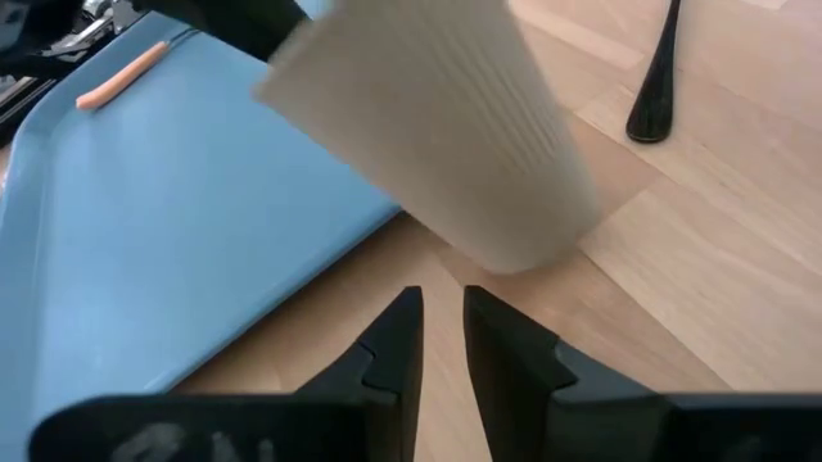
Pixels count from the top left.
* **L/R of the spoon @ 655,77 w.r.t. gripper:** right
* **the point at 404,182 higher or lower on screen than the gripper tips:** higher
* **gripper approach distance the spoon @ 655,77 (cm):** 10
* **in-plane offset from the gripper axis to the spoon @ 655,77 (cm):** right by 10 / up by 5
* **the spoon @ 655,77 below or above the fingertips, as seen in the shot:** above
